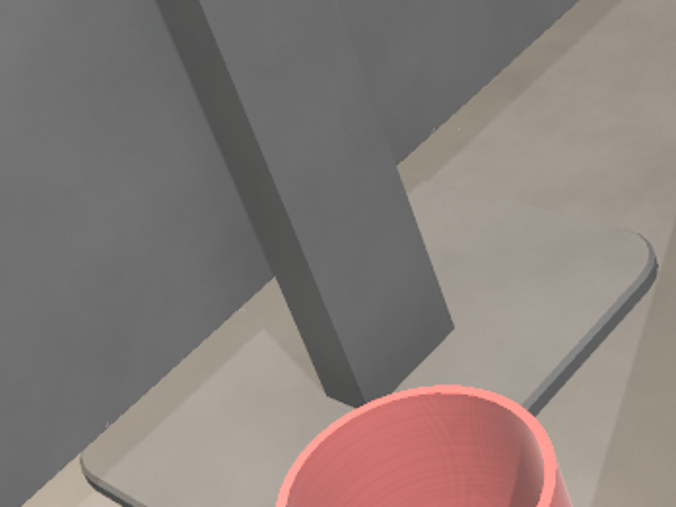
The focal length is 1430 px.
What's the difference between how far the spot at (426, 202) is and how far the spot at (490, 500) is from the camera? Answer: ~0.229 m
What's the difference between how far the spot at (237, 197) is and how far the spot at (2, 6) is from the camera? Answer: ~0.090 m
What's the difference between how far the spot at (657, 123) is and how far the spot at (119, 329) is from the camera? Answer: ~0.182 m
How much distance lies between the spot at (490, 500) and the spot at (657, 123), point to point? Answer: ~0.296 m
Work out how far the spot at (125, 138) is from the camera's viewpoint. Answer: ~0.493 m
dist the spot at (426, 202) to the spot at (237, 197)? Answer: ~0.165 m
